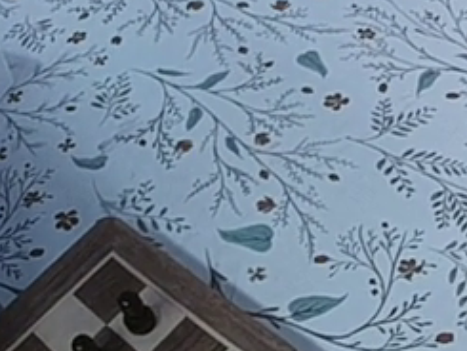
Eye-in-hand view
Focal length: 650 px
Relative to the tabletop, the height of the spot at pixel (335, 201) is 0.0 centimeters.
